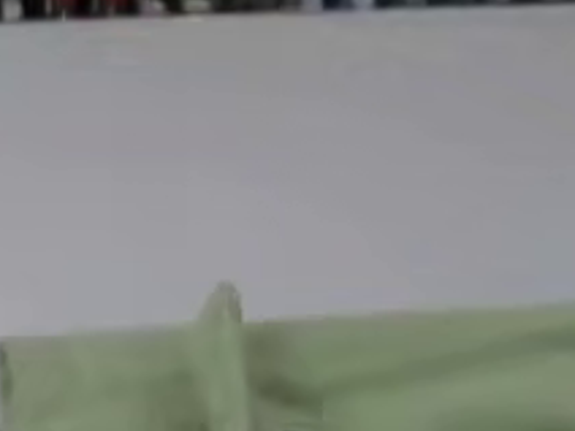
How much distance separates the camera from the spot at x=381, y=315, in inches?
It's roughly 12.4 in from the lens.
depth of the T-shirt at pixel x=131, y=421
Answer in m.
Around 0.253 m.
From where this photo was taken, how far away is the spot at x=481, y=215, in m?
The depth is 0.399 m.
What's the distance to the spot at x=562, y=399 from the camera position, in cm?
Maybe 28.2 cm.
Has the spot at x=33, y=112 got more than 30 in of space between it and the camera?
No.
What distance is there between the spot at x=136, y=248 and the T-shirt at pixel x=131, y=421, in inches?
4.3 in
